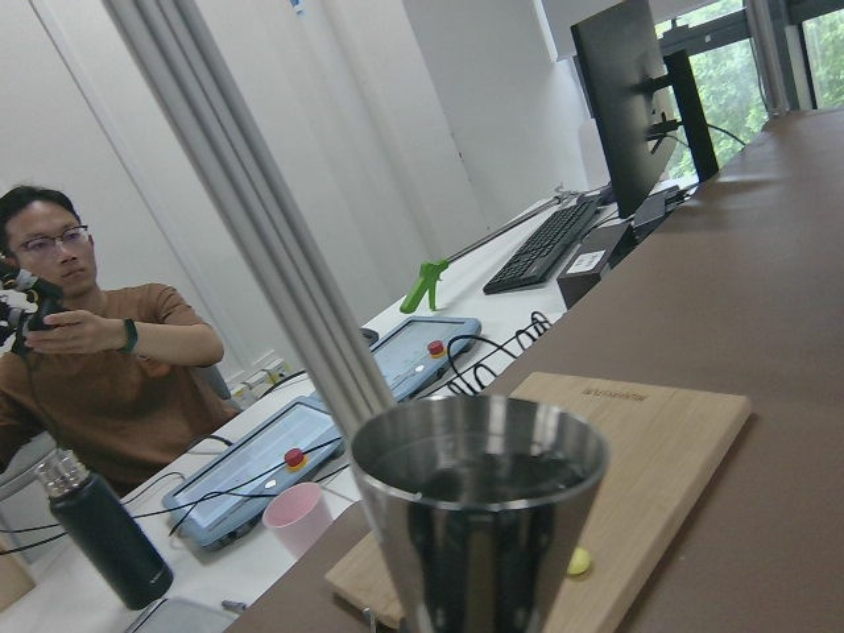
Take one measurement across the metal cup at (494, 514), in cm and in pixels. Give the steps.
Real span ~ 5.3 cm
Edges: (367, 514), (586, 514)
Span in the image = 586 - 367 = 219 px
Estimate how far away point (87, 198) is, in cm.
219.5
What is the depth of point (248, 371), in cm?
260.7
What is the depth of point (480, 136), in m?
2.541
